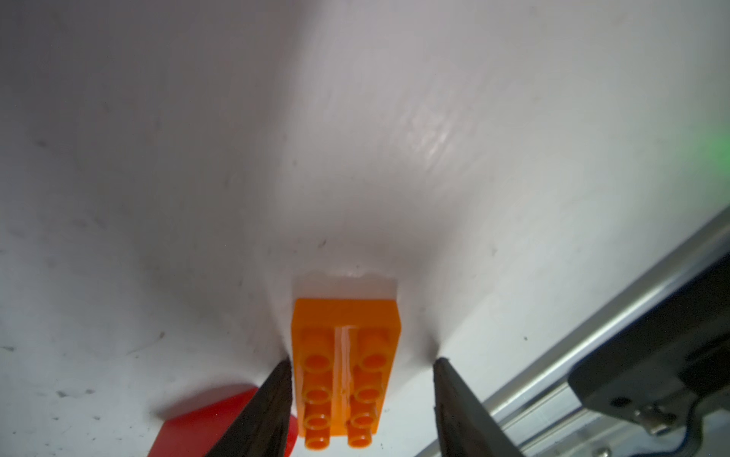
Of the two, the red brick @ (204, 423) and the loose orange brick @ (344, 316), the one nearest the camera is the loose orange brick.
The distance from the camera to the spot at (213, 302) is 0.08 meters.
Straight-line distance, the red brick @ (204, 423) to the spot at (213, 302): 0.06 meters.
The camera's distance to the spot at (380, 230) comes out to 0.07 meters.
